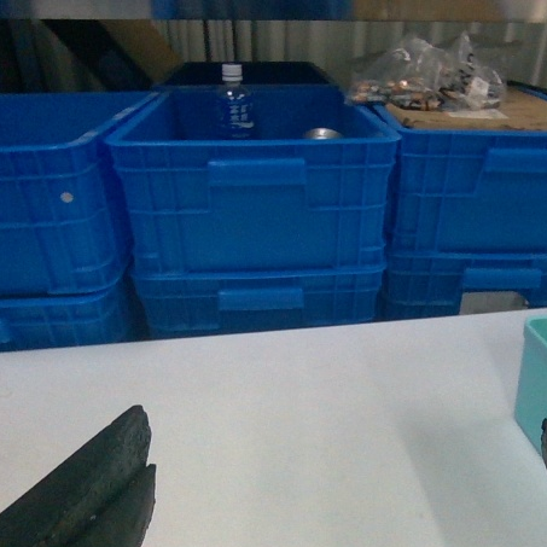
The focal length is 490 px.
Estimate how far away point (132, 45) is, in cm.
128.4
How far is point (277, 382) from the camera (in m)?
0.50
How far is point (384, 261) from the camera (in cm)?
62.1
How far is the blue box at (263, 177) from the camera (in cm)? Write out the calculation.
Actual size ≈ 29.1 cm
Opposite edges: (124, 183), (389, 172)
Size in pixels = sqrt((389 - 124)^2 + (183 - 172)^2) = 265 px
Depth = focal length * actual size / size in pixels = 490 * 29.1 / 265 = 53.8 cm
